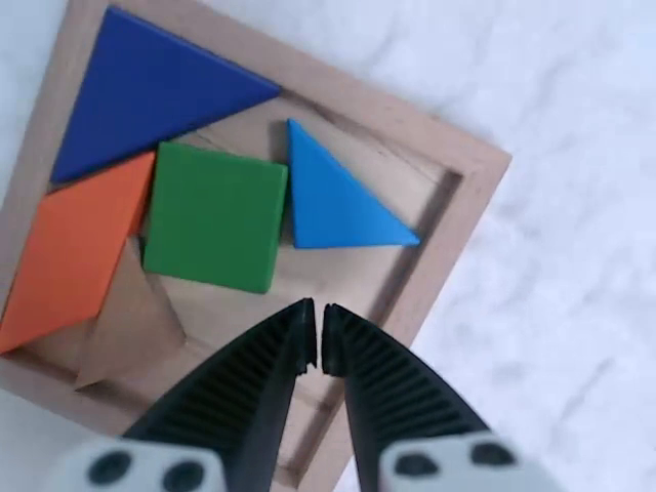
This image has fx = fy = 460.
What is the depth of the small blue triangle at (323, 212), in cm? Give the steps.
True size ≈ 2.4 cm
Edge pixels: (294, 244), (356, 179)
Apparent size = √((356 - 294)² + (244 - 179)²) = 90 px
Depth = focal length × true size / apparent size = 460 × 2.4 / 90 = 12.3 cm
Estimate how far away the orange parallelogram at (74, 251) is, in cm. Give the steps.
True size ≈ 2.6 cm
Edge pixels: (29, 234), (116, 268)
Apparent size = √((116 - 29)² + (268 - 234)²) = 93 px
Depth = focal length × true size / apparent size = 460 × 2.6 / 93 = 12.9 cm
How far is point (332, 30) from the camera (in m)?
0.122
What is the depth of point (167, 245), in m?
0.127
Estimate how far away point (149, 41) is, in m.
0.117
